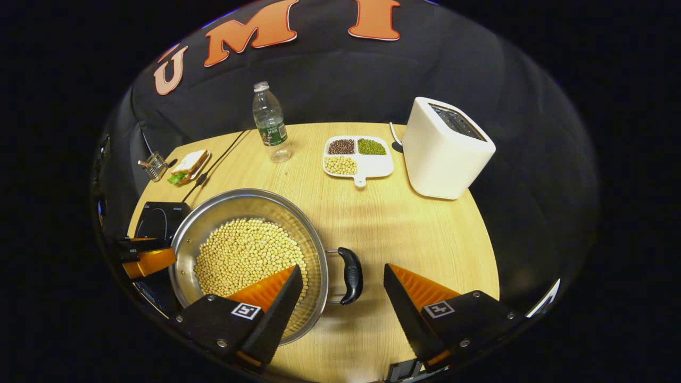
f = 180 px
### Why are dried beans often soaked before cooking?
To soften them and shorten cooking

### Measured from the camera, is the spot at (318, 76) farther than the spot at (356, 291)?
Yes.

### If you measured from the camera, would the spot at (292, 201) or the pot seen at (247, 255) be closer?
The pot seen at (247, 255).

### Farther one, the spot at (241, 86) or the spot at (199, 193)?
The spot at (241, 86).

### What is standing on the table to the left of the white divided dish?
A clear bottle with a green label

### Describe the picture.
A gripper's two jaws reach over a wooden table holding a metal pot of pale yellow beans, a clear bottle, a white divided dish and a white appliance.

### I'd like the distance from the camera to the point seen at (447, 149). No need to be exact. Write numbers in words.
Nine inches.

